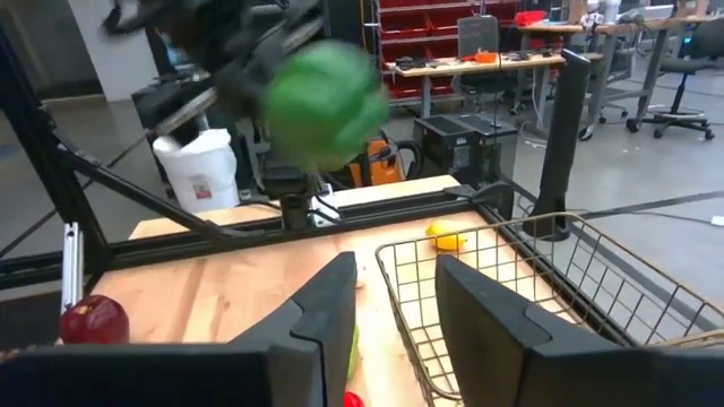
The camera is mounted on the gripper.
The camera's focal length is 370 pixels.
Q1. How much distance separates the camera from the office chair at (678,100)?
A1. 3.54 m

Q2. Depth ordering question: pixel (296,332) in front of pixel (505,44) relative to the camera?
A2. yes

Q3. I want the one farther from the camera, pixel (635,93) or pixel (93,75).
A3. pixel (93,75)

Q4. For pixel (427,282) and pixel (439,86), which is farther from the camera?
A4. pixel (439,86)

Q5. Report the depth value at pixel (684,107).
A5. 3.74 m

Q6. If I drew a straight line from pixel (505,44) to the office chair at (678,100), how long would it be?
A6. 1.76 m

